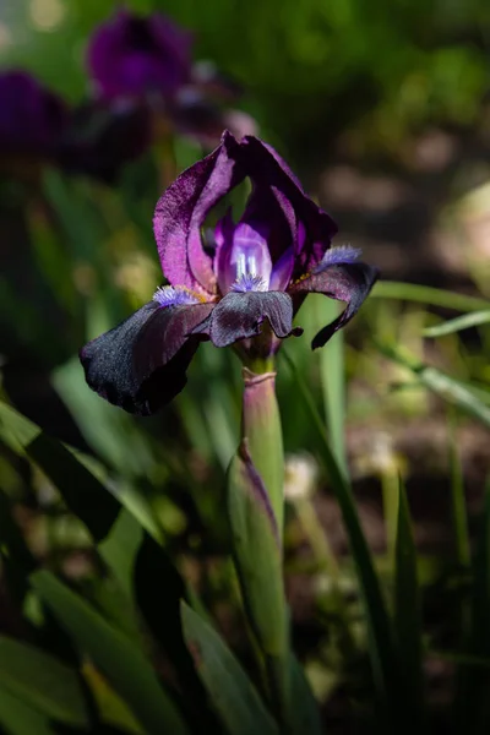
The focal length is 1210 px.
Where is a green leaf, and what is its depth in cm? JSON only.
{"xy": [361, 564], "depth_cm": 34.2}
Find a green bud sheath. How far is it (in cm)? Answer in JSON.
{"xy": [260, 570], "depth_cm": 30.4}
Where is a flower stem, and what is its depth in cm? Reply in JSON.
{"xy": [259, 551], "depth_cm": 30.2}
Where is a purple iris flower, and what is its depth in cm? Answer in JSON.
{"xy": [226, 277], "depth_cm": 31.3}
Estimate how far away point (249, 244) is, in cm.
31.4
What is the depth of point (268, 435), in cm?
30.1
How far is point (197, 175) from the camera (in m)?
0.303
